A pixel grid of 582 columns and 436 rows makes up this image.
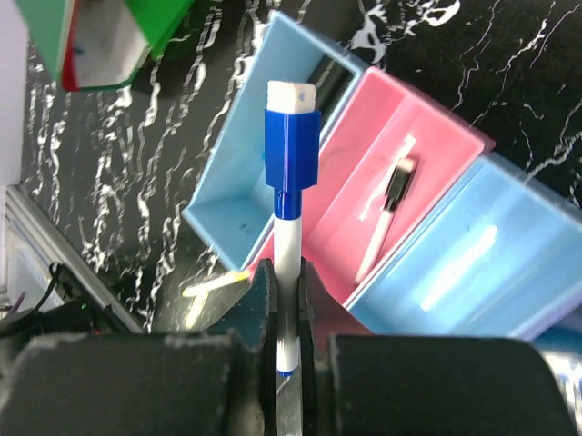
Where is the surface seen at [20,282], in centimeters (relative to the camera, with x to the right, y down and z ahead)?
(-57.8, 12.7, 74.1)

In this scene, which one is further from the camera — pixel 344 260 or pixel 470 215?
pixel 344 260

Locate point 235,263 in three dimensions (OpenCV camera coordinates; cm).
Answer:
(-4.5, 3.2, 27.2)

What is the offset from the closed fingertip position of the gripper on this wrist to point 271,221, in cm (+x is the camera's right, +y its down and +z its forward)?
(-1.5, -2.0, 10.7)

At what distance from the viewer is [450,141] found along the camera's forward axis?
0.785 ft

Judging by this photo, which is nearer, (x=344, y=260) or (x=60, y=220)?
(x=344, y=260)

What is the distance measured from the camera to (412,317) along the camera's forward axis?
0.282 metres

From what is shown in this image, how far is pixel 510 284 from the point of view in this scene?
239 mm

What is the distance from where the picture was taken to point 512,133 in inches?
8.80

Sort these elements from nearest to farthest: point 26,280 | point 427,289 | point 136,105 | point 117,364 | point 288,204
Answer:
point 117,364 < point 288,204 < point 427,289 < point 136,105 < point 26,280

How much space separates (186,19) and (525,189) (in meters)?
0.336

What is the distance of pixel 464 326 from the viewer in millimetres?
262

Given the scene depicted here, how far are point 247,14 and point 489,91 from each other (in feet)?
0.689

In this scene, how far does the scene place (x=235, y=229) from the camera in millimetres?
305

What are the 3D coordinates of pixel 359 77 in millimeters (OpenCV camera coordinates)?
(35, -79, 193)

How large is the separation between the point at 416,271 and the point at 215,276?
22.6cm

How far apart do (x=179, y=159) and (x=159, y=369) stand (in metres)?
0.392

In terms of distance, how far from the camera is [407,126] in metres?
0.253

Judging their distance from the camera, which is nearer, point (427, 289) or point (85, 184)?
point (427, 289)

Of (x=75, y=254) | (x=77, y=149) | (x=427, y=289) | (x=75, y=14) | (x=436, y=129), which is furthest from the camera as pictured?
(x=75, y=254)

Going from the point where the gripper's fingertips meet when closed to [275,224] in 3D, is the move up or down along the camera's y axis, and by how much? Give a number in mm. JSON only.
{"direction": "up", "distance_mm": 18}

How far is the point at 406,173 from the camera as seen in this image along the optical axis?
249 mm

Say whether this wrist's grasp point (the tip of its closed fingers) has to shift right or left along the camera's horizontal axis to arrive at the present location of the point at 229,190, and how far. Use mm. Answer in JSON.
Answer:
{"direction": "left", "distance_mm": 56}

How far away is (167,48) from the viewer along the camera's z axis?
1.214 ft

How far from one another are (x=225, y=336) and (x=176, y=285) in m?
0.444

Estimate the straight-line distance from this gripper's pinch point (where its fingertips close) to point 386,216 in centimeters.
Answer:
14.0

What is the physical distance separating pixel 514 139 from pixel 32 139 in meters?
0.677
